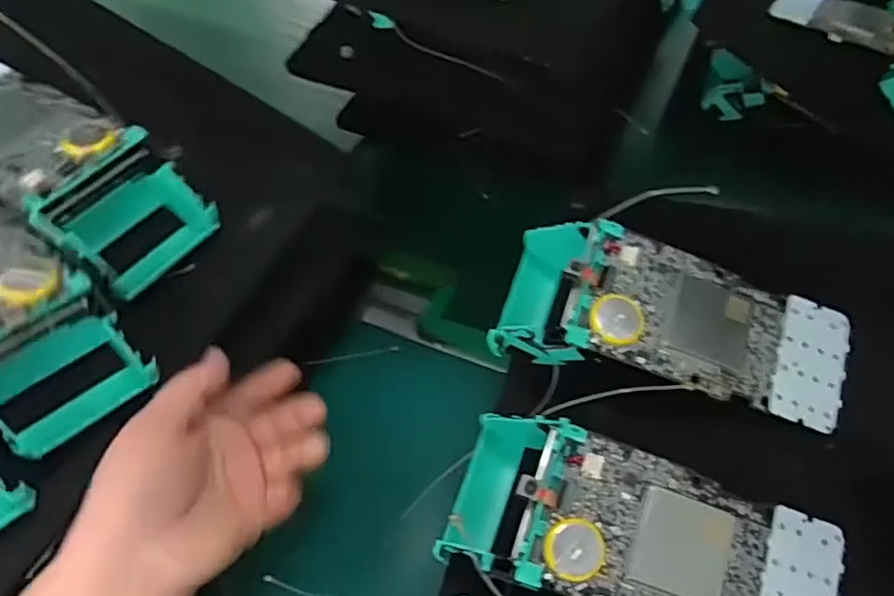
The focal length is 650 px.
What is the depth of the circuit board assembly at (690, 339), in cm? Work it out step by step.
Edge pixels: (511, 279), (849, 358)
True size ≈ 17.2 cm
Apparent size = √((849 − 511)² + (358 − 279)²) = 347 px
Depth = focal length × true size / apparent size = 650 × 17.2 / 347 = 32.2 cm
